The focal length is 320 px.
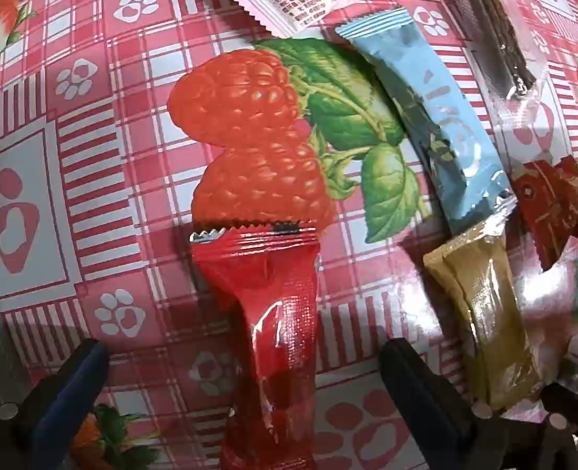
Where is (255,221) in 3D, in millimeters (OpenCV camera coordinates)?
(-11, -4, 104)

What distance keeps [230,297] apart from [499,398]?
0.415 ft

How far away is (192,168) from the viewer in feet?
0.331

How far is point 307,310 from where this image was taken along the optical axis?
90mm

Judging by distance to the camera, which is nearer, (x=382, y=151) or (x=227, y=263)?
(x=227, y=263)

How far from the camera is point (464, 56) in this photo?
4.55 inches

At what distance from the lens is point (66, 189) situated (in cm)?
9.5

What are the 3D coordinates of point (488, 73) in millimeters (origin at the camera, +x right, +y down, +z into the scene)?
(96, -75, 117)

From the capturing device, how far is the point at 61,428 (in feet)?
0.187

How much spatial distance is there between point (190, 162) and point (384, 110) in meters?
0.072

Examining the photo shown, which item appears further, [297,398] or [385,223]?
[385,223]

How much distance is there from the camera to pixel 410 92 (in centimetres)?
9.8

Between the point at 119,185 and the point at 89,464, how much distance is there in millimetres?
123

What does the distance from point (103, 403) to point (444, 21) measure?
0.220 meters

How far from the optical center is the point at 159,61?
3.89 inches

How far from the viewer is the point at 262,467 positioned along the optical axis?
0.084 m

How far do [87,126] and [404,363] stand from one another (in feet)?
0.441

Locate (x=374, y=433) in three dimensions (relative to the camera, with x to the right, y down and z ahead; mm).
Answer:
(38, 80, 112)

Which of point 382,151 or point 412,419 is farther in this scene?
point 382,151

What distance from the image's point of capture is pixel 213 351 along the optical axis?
0.336ft

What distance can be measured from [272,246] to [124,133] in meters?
0.064
